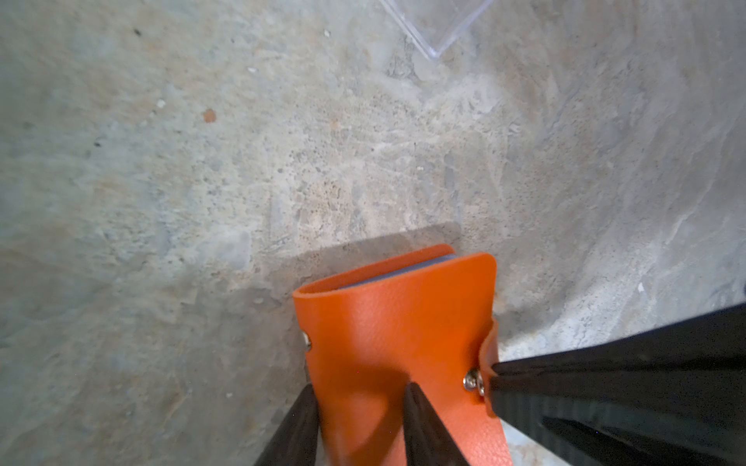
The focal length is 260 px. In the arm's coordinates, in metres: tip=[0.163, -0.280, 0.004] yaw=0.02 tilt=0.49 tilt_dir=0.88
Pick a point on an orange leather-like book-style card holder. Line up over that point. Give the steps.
Orange leather-like book-style card holder: at (387, 322)
Where the gripper would land: (357, 399)
Offset right in the picture ~ 0.007 m
Offset up in the picture ~ 0.030 m
Picture right, in the arm's axes = (cos(yaw), sin(yaw)) = (cos(0.02), sin(0.02)) = (1.000, 0.020)
Picture up, in the arm's axes = (-sin(yaw), cos(yaw)) = (-0.020, 1.000)
Move = offset right * picture right + offset up * picture up = 0.007 * (1.000, 0.020) + 0.030 * (-0.020, 1.000) = (0.006, 0.030) m
Target = tip + move = (0.163, -0.280) + (0.006, 0.030) = (0.169, -0.250) m
Distance to move = sqrt(0.006**2 + 0.030**2) = 0.031 m
Lined up before moving (within 0.02 m)? 0.031 >= 0.02, so no
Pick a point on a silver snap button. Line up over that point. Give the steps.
Silver snap button: at (470, 381)
Where the gripper would land: (357, 399)
Offset right in the picture ~ 0.045 m
Offset up in the picture ~ 0.000 m
Picture right, in the arm's axes = (cos(yaw), sin(yaw)) = (cos(0.02), sin(0.02)) = (1.000, 0.020)
Picture up, in the arm's axes = (-sin(yaw), cos(yaw)) = (-0.020, 1.000)
Move = offset right * picture right + offset up * picture up = 0.045 * (1.000, 0.020) + 0.000 * (-0.020, 1.000) = (0.045, 0.001) m
Target = tip + move = (0.163, -0.280) + (0.045, 0.001) = (0.208, -0.279) m
Distance to move = sqrt(0.045**2 + 0.001**2) = 0.045 m
Lined up before moving (within 0.02 m)? 0.045 >= 0.02, so no
